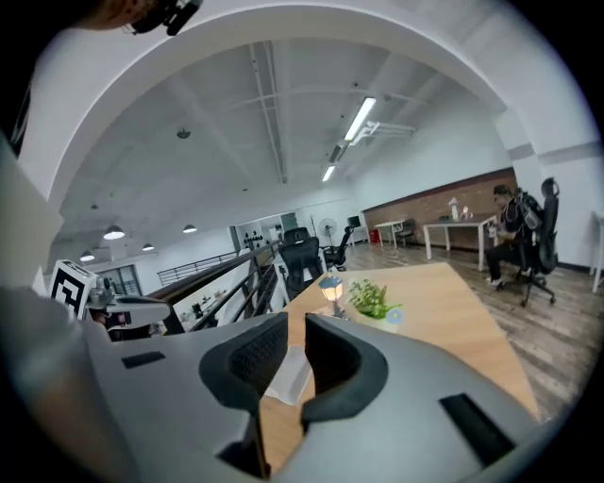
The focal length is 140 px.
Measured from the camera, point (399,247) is 3.55 meters away.
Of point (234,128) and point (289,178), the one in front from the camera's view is point (234,128).
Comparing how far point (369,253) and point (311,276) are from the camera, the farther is point (369,253).
